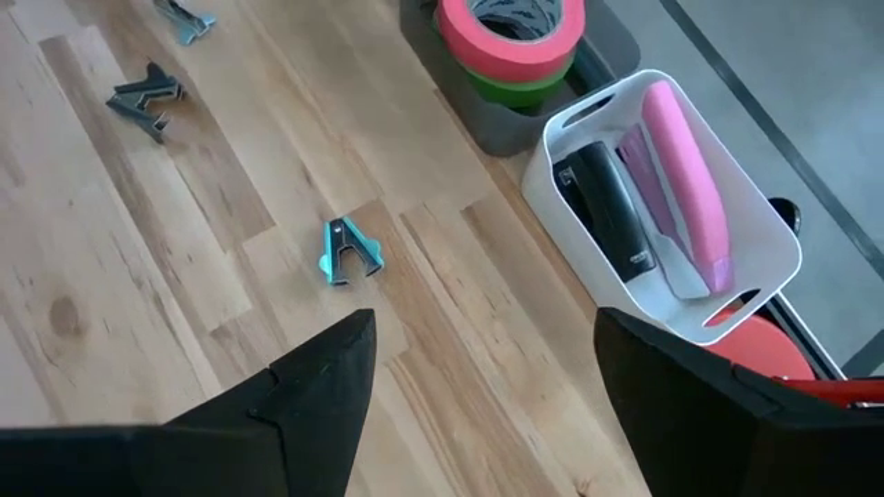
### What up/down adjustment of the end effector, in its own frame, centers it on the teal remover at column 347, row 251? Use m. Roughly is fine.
Down 0.07 m.

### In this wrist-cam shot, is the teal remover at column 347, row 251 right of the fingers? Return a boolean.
False

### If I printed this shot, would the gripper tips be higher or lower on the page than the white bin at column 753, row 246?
Lower.

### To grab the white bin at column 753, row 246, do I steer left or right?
Right.

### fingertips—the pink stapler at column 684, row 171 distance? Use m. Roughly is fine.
0.30 m.

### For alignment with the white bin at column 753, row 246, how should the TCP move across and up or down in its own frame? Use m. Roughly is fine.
Right 0.24 m and down 0.07 m.

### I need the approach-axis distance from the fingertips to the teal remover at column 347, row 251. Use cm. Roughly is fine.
24 cm.

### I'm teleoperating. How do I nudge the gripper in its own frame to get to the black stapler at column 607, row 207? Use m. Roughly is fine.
Right 0.12 m, down 0.04 m and forward 0.26 m.

